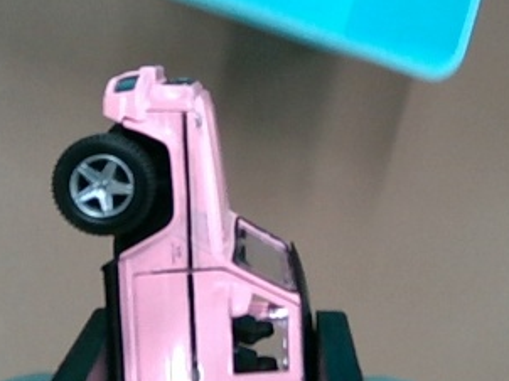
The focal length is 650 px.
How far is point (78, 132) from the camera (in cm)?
31.9
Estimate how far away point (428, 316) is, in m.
0.390
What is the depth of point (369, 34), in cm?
32.4
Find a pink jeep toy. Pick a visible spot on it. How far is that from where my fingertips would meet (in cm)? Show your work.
Where the fingertips would meet: pixel (222, 344), depth: about 16.4 cm
Pink jeep toy: pixel (206, 307), depth: about 13.6 cm
Ahead = object depth - fingertip depth = 13.6 - 16.4 = -2.8 cm
Right of the fingertips: about -0.1 cm
Down from the fingertips: about -1.8 cm
Straight-line distance = sqrt(ahead^2 + right^2 + down^2) = sqrt((-2.8)^2 + (-0.1)^2 + (-1.8)^2) = 3.3 cm
